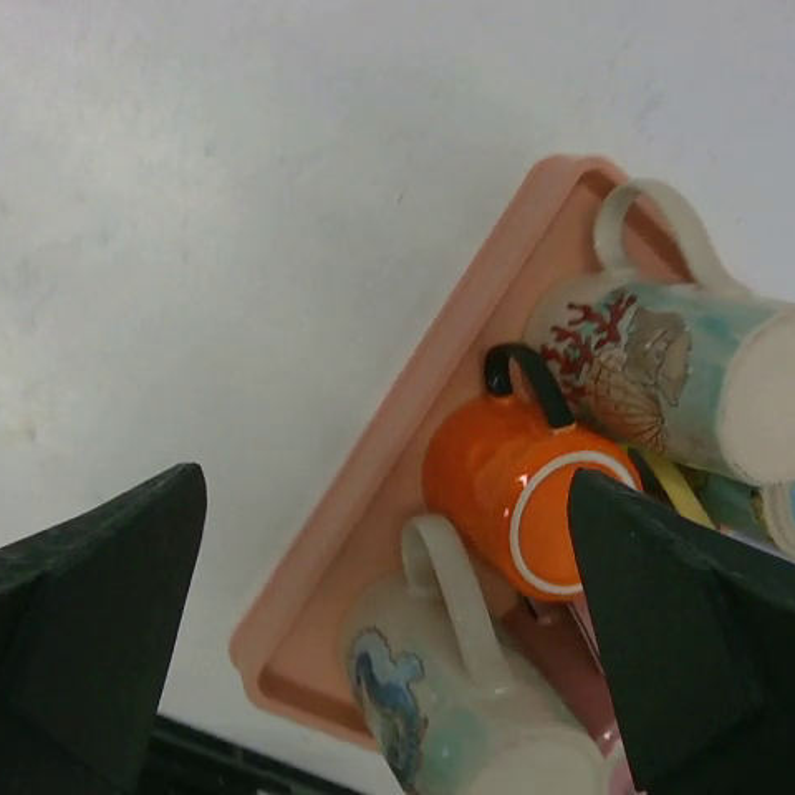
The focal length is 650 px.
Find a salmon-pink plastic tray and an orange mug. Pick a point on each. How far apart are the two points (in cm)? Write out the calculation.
Salmon-pink plastic tray: pixel (287, 641), depth ≈ 35.4 cm
Orange mug: pixel (504, 459), depth ≈ 30.4 cm
Gap in the image plane ≈ 15.1 cm
Depth gap = 35.4 - 30.4 = 5.0 cm
Total distance = sqrt(gap in the image plane^2 + depth gap^2) = sqrt(15.1^2 + 5.0^2) = 15.9 cm
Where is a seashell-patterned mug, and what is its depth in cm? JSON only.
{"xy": [731, 381], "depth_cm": 25.2}
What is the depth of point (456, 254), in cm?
37.5
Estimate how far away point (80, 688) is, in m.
0.089
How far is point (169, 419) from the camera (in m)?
0.341
